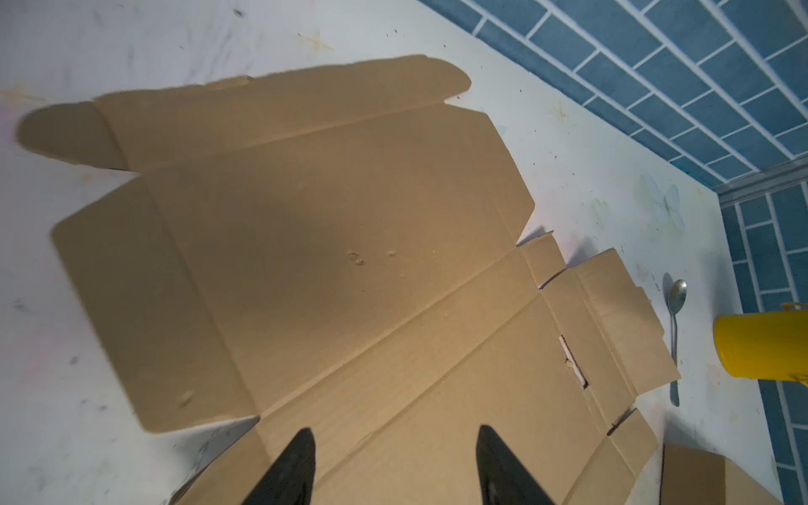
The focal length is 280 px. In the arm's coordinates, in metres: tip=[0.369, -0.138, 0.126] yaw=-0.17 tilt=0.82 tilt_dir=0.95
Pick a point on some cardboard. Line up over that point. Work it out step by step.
Cardboard: at (304, 277)
Going straight down, the gripper lands at: (319, 396)
Error right in the image ≈ -0.016 m
Error up in the image ≈ 0.075 m
Image right, in the arm's axes = (cos(yaw), sin(yaw)) = (cos(-0.17), sin(-0.17)) = (0.986, -0.169)
Image up, in the arm's axes = (-sin(yaw), cos(yaw)) = (0.169, 0.986)
Move = error right × image right + error up × image up = -0.016 × (0.986, -0.169) + 0.075 × (0.169, 0.986) = (-0.003, 0.077) m
Goal = tip + move = (0.369, -0.138) + (-0.003, 0.077) = (0.366, -0.061) m
Length of the move = √((-0.003)² + 0.077²) = 0.077 m
Lined up before moving (within 0.02 m)? 0.077 ≥ 0.02, so no
